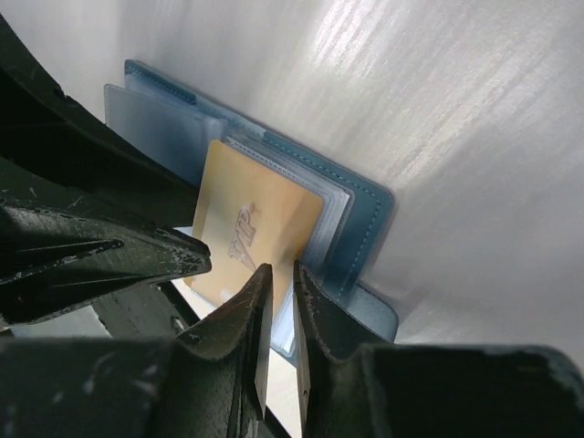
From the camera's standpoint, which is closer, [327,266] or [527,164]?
[527,164]

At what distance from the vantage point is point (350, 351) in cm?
6.6

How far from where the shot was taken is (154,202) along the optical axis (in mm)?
165

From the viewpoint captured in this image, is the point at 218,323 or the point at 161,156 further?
the point at 161,156

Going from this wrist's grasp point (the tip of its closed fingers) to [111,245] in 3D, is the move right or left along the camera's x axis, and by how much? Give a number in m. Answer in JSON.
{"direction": "left", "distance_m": 0.063}

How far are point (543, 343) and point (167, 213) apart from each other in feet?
0.506

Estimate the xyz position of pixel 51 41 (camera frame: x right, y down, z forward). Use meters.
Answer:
(-0.159, -0.120, 0.234)

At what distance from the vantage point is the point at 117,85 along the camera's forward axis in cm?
20.2

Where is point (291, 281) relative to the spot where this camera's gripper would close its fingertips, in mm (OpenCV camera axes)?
(4, 5, 3)

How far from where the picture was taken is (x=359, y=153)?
0.123 m

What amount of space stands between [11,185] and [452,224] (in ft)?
0.450

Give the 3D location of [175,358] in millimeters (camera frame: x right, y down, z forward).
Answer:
(-11, 13, 34)

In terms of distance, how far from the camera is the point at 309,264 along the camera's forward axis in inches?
5.70

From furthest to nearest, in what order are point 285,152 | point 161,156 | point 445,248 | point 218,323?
point 161,156 > point 285,152 > point 445,248 > point 218,323

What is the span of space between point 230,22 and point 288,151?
5.6cm

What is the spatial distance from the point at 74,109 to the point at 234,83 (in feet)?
0.220

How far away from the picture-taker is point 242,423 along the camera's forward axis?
66 mm

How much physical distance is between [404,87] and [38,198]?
0.120 metres

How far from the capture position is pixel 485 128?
0.097 meters

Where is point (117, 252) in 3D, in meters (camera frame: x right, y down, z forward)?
(-0.066, 0.011, 0.135)

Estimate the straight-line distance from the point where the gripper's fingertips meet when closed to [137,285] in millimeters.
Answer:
62

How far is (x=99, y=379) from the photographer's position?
3.1 centimetres

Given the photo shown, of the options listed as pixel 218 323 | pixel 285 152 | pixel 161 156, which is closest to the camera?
pixel 218 323

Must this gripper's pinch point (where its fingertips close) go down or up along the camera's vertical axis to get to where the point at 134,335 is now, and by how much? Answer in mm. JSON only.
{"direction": "down", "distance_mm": 73}

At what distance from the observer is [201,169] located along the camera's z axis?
0.550 feet

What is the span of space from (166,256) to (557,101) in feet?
0.438

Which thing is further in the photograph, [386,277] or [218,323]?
[386,277]
